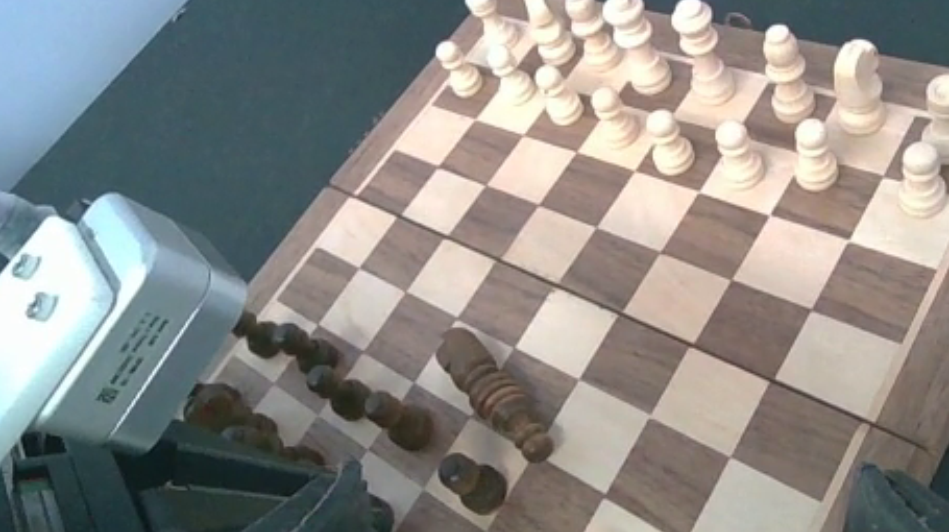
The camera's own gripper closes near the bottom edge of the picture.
Q1. Does the end effector have to travel left to line up with the pale chessmen @ [693, 21]? (yes/no)
A1. no

Q2. Estimate the left/right move needed to align the gripper with the dark pawn @ [480, 487]. Use inches.
A2. left by 1.6in

Q3. need to line the fingers up with the board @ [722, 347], which way, left or right?
A3. right

Q4. depth from camera for the pale chessmen @ [693, 21]
Use inches.
A4. about 12.1in

